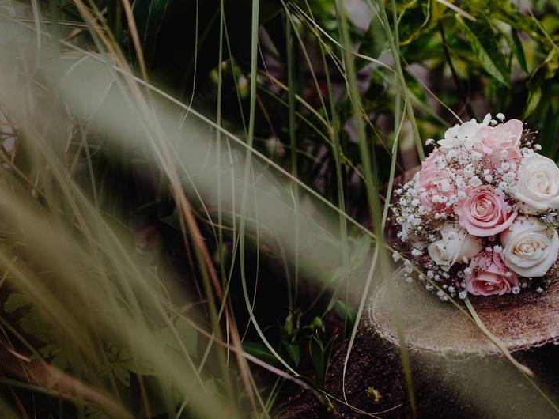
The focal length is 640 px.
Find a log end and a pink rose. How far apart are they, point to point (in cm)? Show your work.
Log end: at (497, 311), depth ~ 67.8 cm
Pink rose: at (433, 185), depth ~ 69.8 cm
Difference in the image plane ~ 15.2 cm
Depth difference = 69.8 - 67.8 = 2.0 cm
Distance = sqrt(difference in the image plane**2 + depth difference**2) = sqrt(15.2**2 + 2.0**2) = 15.3 cm
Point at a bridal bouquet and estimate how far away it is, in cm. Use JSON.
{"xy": [485, 213], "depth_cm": 66.8}
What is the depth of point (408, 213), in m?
0.712
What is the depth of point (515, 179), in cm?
67.8
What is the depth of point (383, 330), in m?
0.682
